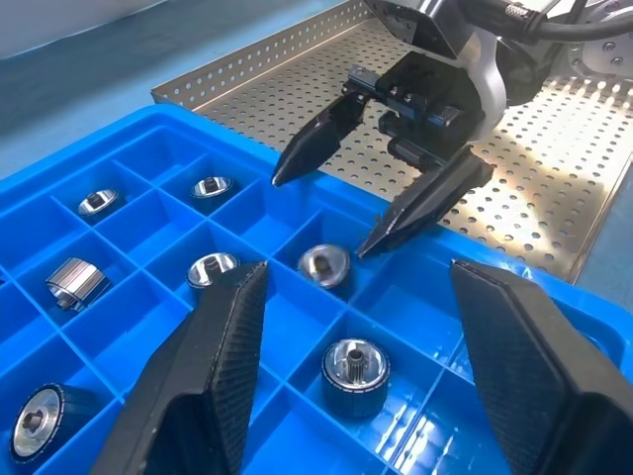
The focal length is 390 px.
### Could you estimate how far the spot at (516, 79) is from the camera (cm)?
Close to 20.8 centimetres.

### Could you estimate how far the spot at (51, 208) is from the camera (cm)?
Close to 27.6 centimetres.

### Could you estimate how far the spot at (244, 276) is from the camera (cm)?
Close to 8.8 centimetres.

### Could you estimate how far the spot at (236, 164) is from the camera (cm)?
Close to 29.1 centimetres.

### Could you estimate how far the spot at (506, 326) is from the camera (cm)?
Close to 7.5 centimetres.

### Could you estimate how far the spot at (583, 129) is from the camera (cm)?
Close to 39.0 centimetres.

